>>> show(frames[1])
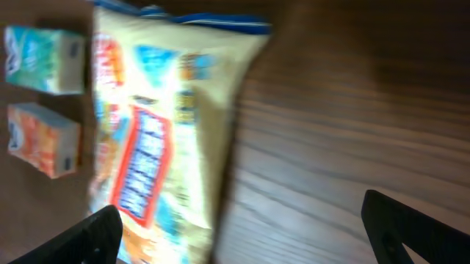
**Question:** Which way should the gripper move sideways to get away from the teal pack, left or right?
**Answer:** Right

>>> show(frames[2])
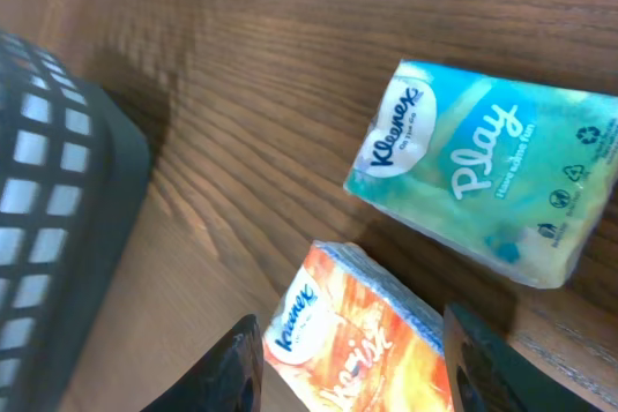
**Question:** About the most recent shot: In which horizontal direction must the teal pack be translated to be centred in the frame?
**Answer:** Left

